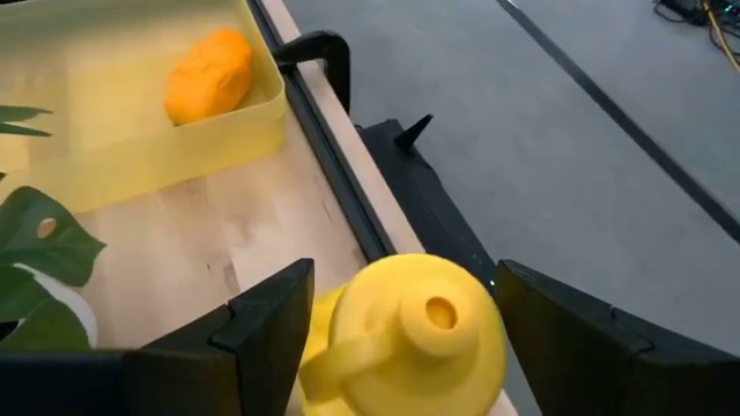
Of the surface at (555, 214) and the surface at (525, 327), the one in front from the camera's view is the surface at (525, 327).
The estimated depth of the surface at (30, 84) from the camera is 14 in.
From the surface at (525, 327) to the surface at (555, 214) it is 55 in.
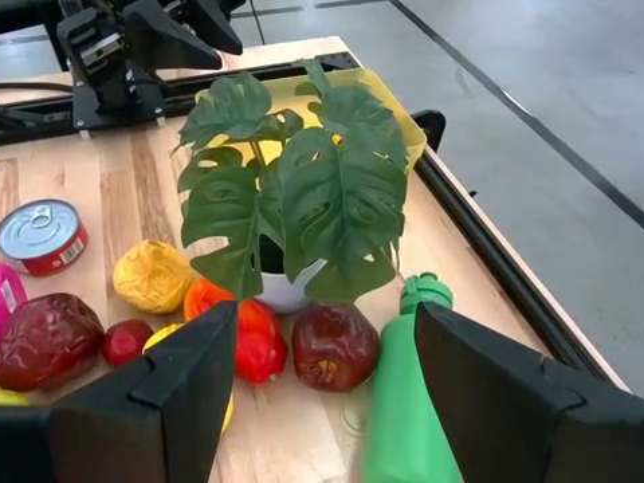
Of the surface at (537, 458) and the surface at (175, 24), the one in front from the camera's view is the surface at (537, 458).
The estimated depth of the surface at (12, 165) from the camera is 21 in.
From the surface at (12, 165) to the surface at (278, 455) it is 20 in.
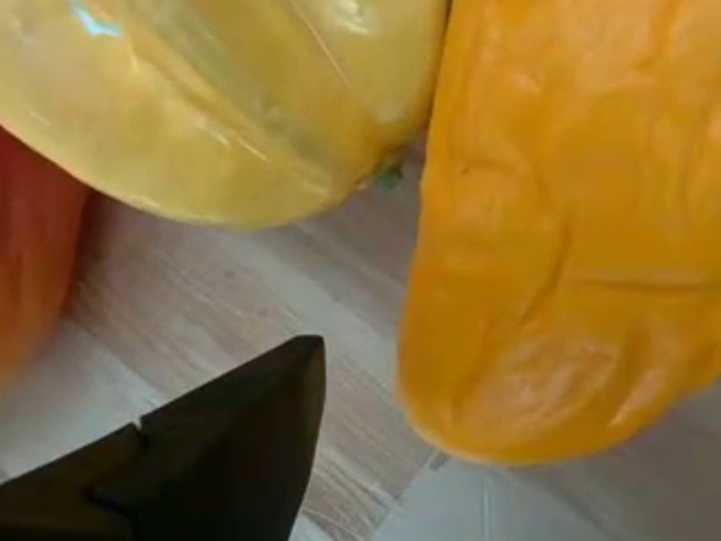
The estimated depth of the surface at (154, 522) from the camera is 3 in.
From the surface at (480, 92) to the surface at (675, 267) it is 1 in.
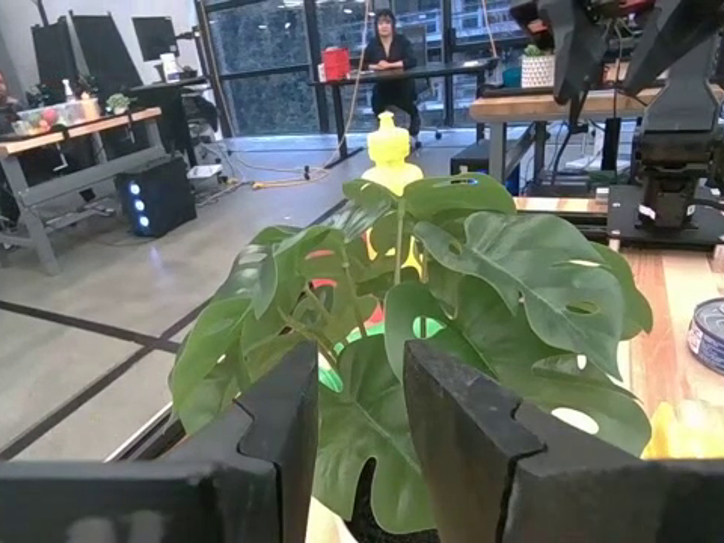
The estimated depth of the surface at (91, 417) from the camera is 69 in.
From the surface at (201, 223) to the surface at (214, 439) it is 150 in.
